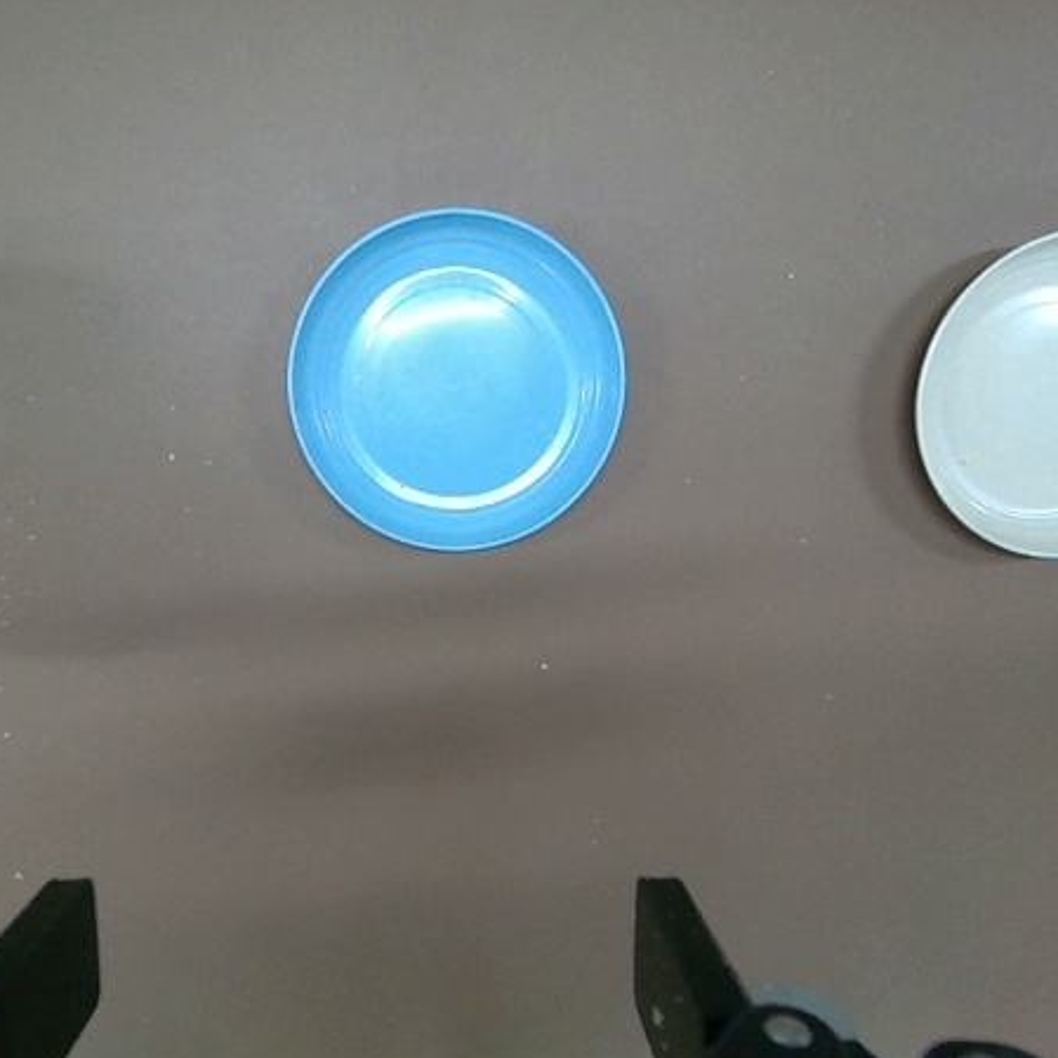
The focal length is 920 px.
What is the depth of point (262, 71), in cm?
52.6
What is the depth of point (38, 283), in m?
0.55
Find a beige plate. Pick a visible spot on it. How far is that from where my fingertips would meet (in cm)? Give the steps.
Where the fingertips would meet: pixel (369, 897), depth ≈ 16.4 cm
Beige plate: pixel (1049, 392), depth ≈ 56.4 cm
Ahead = object depth - fingertip depth = 56.4 - 16.4 = 40.0 cm
Right of the fingertips ≈ 39.8 cm
Down from the fingertips ≈ -16.2 cm
Total distance = √(ahead² + right² + down²) = √(40.0² + 39.8² + (-16.2)²) = 58.7 cm
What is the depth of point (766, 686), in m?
0.60
